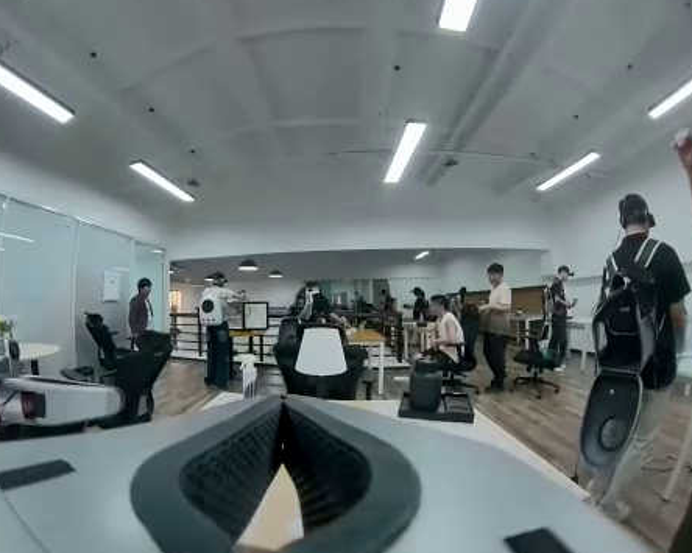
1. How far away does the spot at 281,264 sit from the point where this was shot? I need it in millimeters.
5449 millimeters
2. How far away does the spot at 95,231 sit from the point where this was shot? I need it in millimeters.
2164 millimeters
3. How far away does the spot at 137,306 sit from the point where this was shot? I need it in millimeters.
2497 millimeters
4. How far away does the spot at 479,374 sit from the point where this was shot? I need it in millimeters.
3469 millimeters
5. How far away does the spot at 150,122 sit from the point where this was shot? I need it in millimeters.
2132 millimeters
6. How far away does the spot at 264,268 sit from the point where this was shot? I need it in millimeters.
5431 millimeters
